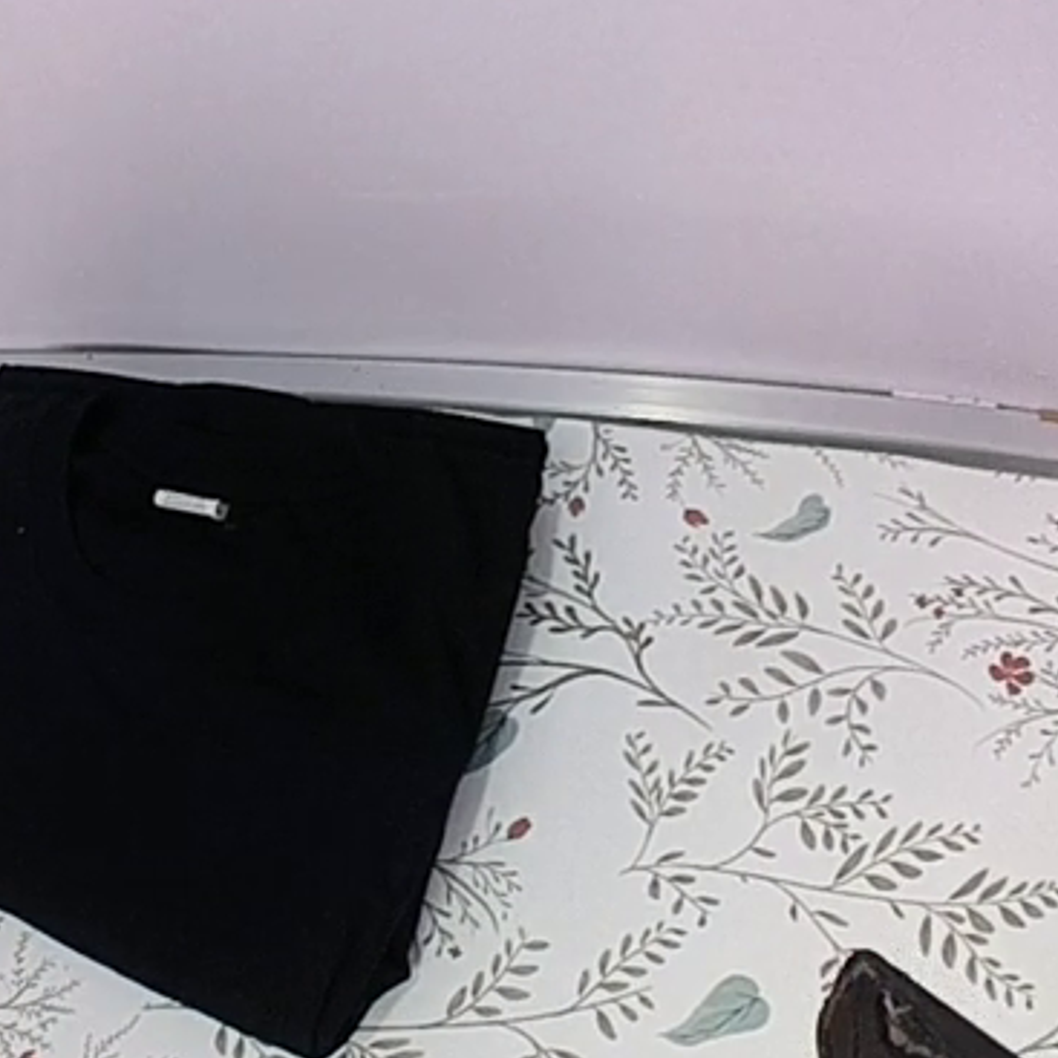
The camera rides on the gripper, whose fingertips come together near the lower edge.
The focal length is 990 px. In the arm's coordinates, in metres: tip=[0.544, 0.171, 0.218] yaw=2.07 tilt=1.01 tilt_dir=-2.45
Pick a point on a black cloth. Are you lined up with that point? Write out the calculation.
Black cloth: pixel (168, 733)
Going straight down, the gripper lands at: (602, 1042)
Error right in the image ≈ -0.141 m
Error up in the image ≈ 0.111 m
Image right, in the arm's axes = (cos(yaw), sin(yaw)) = (cos(2.07), sin(2.07)) = (-0.479, 0.878)
Image up, in the arm's axes = (-sin(yaw), cos(yaw)) = (-0.878, -0.479)
Move = error right × image right + error up × image up = -0.141 × (-0.479, 0.878) + 0.111 × (-0.878, -0.479) = (-0.030, -0.177) m
New position = tip + move = (0.544, 0.171) + (-0.030, -0.177) = (0.514, -0.006) m
Length of the move = √((-0.030)² + (-0.177)²) = 0.180 m
Lined up (within 0.02 m)? 0.180 ≥ 0.02, so no
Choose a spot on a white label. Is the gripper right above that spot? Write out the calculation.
White label: pixel (174, 503)
Going straight down, the gripper lands at: (602, 1042)
Error right in the image ≈ -0.148 m
Error up in the image ≈ 0.208 m
Image right, in the arm's axes = (cos(yaw), sin(yaw)) = (cos(2.07), sin(2.07)) = (-0.479, 0.878)
Image up, in the arm's axes = (-sin(yaw), cos(yaw)) = (-0.878, -0.479)
Move = error right × image right + error up × image up = -0.148 × (-0.479, 0.878) + 0.208 × (-0.878, -0.479) = (-0.112, -0.230) m
New position = tip + move = (0.544, 0.171) + (-0.112, -0.230) = (0.432, -0.059) m
Length of the move = √((-0.112)² + (-0.230)²) = 0.256 m
Lined up (within 0.02 m)? 0.256 ≥ 0.02, so no
